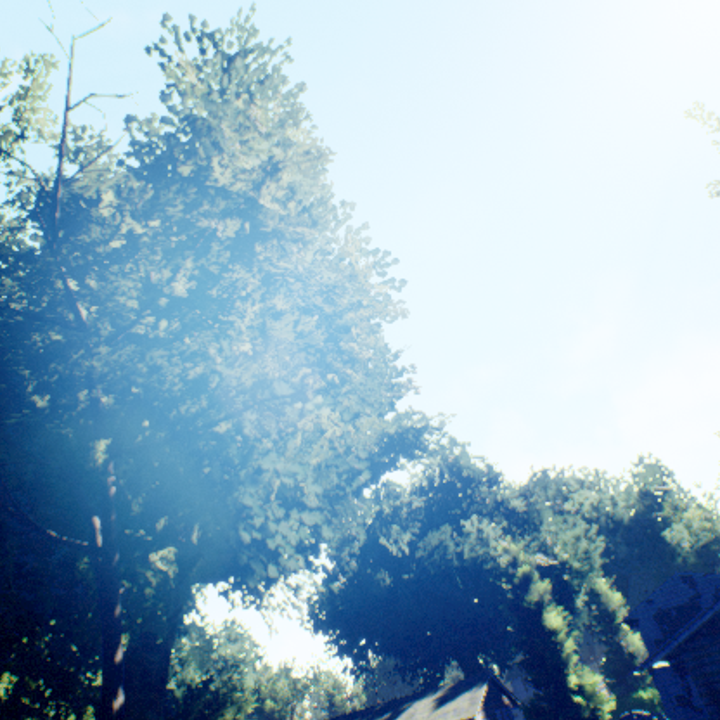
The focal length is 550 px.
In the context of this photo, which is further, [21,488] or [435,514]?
[435,514]

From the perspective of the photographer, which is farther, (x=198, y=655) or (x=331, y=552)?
(x=198, y=655)

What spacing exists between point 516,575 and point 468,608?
23.7 feet

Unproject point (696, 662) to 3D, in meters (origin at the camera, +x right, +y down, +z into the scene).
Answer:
(11.80, 10.38, 20.63)

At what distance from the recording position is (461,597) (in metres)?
52.6

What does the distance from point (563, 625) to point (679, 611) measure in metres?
10.9

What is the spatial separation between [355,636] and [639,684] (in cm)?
4432

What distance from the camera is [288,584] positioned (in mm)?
25358

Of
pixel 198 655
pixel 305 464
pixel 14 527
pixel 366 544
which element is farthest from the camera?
pixel 198 655

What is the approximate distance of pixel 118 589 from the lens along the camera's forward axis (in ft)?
44.1

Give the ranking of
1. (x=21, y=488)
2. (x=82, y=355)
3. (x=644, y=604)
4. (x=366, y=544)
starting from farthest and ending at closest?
1. (x=366, y=544)
2. (x=644, y=604)
3. (x=21, y=488)
4. (x=82, y=355)

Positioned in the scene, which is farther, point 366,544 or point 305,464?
point 366,544

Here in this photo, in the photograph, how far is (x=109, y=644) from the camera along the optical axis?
42.9 ft

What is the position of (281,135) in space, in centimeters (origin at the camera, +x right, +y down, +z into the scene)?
(-416, -1196, 2814)

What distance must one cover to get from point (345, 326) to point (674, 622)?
131 feet

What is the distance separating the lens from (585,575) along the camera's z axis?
57.3 metres

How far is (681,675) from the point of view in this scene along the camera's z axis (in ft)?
129

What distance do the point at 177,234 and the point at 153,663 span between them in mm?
22462

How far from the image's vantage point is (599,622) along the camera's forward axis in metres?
74.1

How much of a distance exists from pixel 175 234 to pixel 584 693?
4547cm

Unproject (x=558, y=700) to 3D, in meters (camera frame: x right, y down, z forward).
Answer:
(14.62, 24.56, 43.88)

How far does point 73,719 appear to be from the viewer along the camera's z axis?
48.6 metres

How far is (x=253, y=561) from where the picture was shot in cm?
2102
